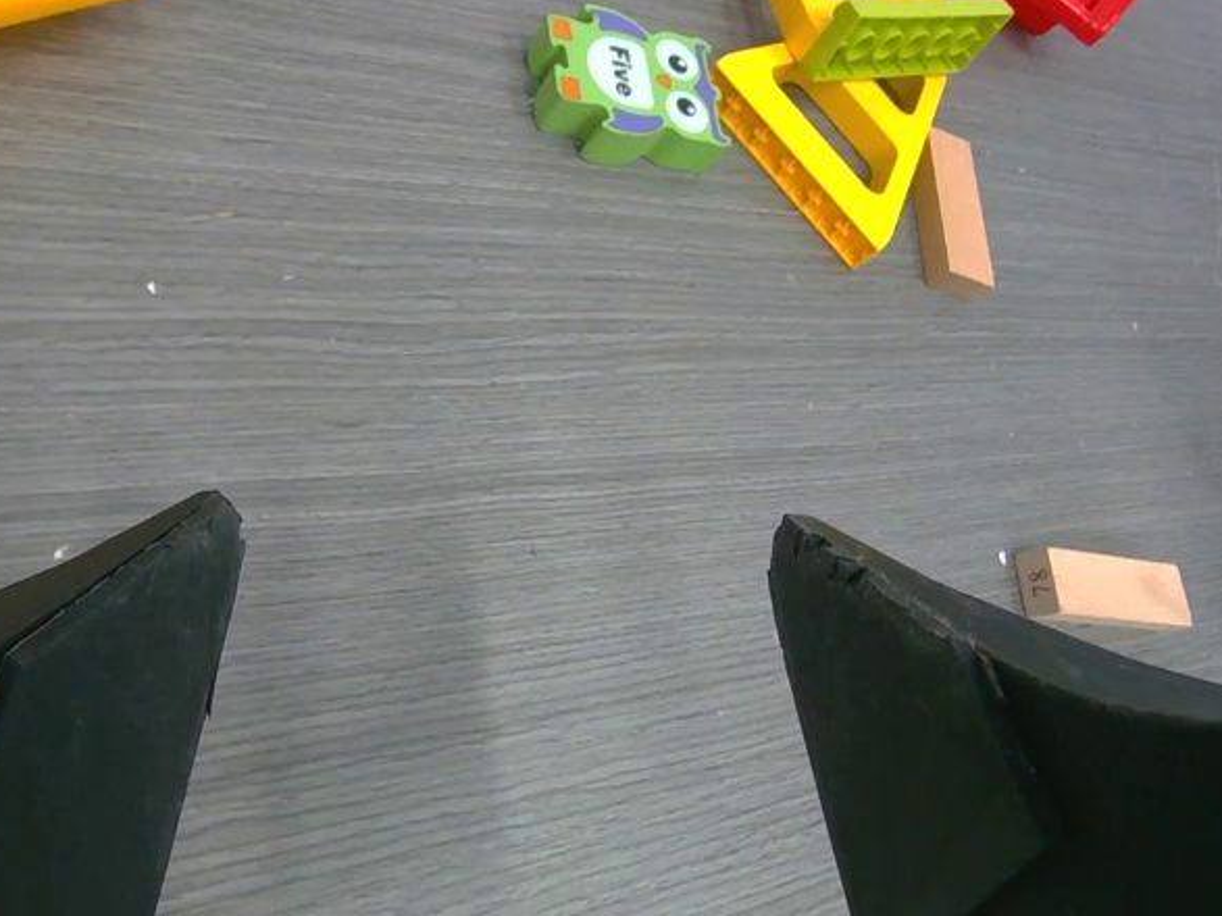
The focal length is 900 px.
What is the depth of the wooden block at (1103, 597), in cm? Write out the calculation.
True size ≈ 2.6 cm
Opposite edges: (1101, 623), (1107, 556)
Size in the image = √((1107 − 1101)² + (623 − 556)²) = 67 px
Depth = focal length × true size / size in the image = 900 × 2.6 / 67 = 34.9 cm
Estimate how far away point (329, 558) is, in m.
0.233
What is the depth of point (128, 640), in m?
0.107
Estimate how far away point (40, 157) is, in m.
0.238
